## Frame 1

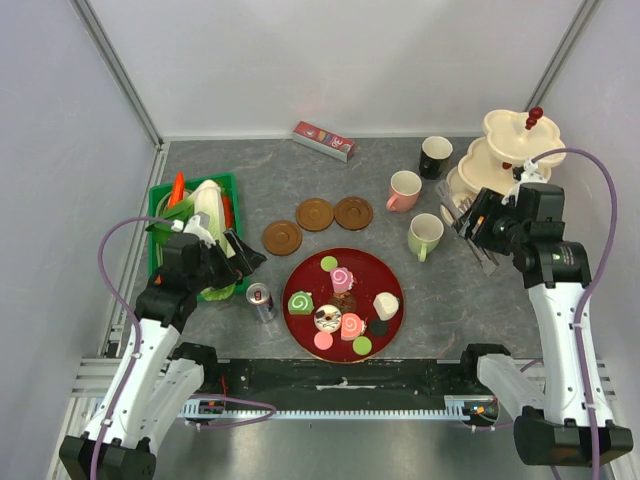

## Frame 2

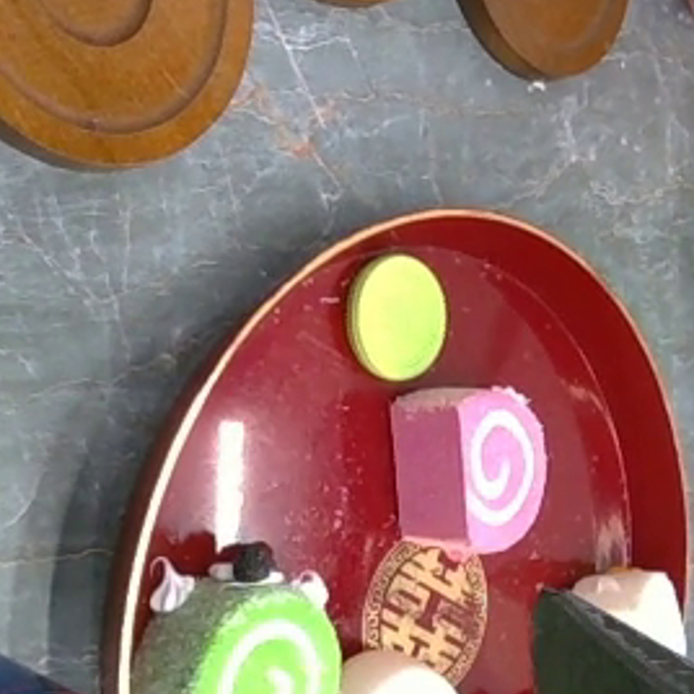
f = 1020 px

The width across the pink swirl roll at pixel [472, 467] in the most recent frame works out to six centimetres.
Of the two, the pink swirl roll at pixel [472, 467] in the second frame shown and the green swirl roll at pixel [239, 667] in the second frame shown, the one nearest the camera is the green swirl roll.
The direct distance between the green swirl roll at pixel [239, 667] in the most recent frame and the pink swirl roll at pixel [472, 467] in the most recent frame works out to eleven centimetres.
